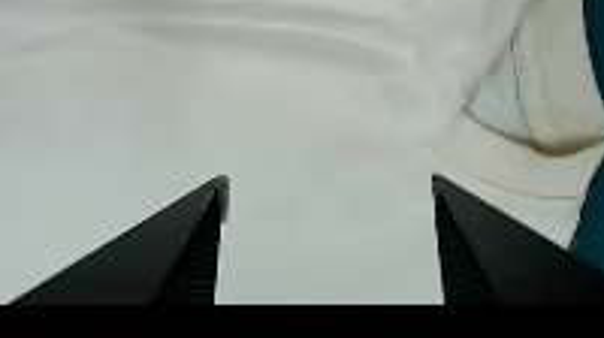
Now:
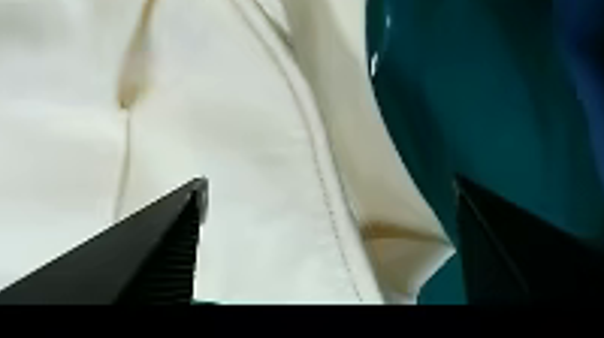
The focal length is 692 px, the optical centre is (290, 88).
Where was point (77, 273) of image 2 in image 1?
on the gripper
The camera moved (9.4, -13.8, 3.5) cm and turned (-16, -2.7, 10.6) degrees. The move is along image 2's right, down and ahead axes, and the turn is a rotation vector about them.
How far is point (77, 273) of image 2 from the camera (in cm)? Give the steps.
Same point in image 1: it moves with the camera, so can't triangulate
Estimated depth ≈ 11.8 cm
